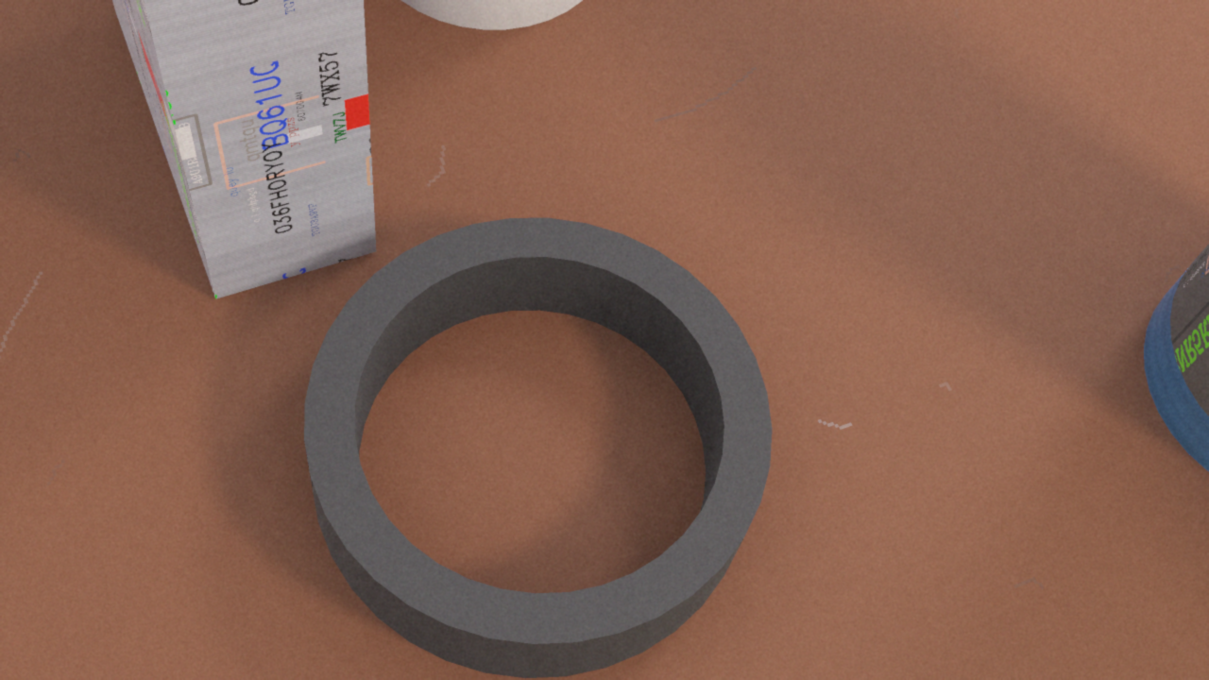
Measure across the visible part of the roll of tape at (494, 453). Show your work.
Real size ≈ 9.5 cm
Edge pixels: (312, 484), (769, 408)
Size in pixels = √((769 − 312)² + (484 − 408)²) = 463 px
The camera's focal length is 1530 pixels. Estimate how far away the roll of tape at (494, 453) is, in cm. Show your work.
Distance = focal length × real size ÷ size in pixels = 1530 × 9.5 ÷ 463 = 31.4 cm
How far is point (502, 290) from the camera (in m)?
0.343
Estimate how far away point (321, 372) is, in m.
0.314
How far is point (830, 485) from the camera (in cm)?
34.1
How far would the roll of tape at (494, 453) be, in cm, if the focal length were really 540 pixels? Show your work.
Distance = focal length × real size ÷ size in pixels = 540 × 9.5 ÷ 463 = 11.1 cm
